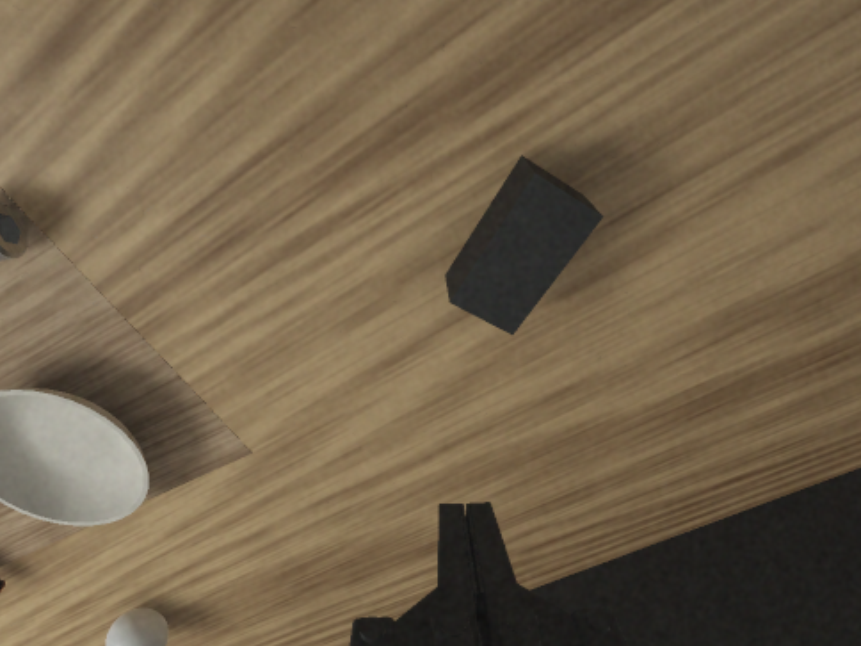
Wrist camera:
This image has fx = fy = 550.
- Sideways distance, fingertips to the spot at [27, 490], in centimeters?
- 23.8 centimeters left
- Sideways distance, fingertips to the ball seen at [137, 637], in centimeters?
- 20.7 centimeters left
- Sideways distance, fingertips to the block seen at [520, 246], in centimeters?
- 3.8 centimeters right
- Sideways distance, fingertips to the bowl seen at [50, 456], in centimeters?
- 22.5 centimeters left
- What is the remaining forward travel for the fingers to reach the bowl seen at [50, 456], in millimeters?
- 167 millimeters
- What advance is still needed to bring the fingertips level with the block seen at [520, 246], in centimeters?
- 13.4 centimeters
